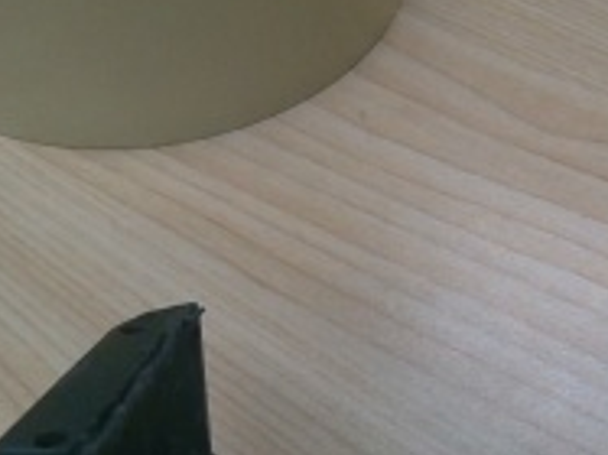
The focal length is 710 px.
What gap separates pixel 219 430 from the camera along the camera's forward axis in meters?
0.123

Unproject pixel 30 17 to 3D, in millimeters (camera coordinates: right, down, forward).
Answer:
(-45, -35, 130)

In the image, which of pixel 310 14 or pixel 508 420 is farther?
pixel 310 14

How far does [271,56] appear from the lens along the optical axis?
149 millimetres

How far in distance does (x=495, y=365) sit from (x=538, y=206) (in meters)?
0.038

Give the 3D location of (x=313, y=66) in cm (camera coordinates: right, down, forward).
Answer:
(0.3, -3.5, 15.9)

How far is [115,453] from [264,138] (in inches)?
4.02

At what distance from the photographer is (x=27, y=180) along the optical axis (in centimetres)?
15.8

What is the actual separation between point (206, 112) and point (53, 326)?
0.173 feet

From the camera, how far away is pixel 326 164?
15.4 centimetres

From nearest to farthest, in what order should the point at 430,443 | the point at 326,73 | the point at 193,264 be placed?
the point at 430,443 → the point at 193,264 → the point at 326,73

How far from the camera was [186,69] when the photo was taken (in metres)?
0.144

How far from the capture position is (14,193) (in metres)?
0.156

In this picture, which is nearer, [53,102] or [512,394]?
[512,394]

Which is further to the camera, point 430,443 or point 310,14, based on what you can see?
point 310,14

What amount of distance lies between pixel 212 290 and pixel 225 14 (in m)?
0.051

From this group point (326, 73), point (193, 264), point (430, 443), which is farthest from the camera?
point (326, 73)

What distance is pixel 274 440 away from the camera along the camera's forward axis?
0.121 m

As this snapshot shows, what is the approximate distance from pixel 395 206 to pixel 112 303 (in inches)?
2.31

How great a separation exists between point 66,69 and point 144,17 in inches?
0.78

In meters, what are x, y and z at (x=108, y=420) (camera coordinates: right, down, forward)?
(-0.018, 0.018, 0.067)

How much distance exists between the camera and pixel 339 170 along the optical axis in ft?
0.502

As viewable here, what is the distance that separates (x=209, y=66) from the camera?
0.473ft
